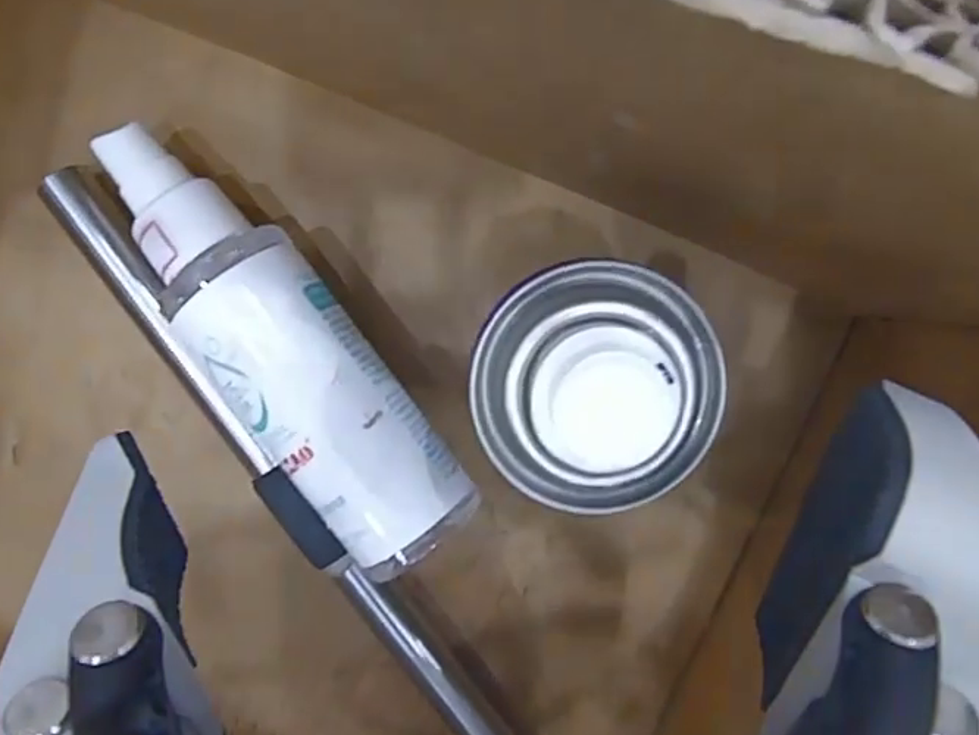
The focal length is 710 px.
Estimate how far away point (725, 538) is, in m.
0.235
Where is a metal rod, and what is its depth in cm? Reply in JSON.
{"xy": [66, 193], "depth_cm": 19.6}
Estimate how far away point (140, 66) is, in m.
0.211
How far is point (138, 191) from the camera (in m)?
0.188
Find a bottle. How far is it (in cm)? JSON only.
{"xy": [243, 300], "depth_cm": 18.4}
